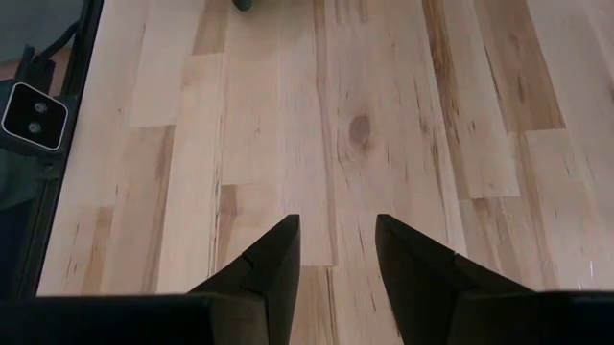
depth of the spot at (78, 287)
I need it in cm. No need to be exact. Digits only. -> 23
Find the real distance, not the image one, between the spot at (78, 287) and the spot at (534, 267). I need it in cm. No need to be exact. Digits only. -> 32
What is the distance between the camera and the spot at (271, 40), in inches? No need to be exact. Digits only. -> 11
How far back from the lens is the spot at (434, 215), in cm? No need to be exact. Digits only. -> 22
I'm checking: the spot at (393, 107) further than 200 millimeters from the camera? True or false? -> true
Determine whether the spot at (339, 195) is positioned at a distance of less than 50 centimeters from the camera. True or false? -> true
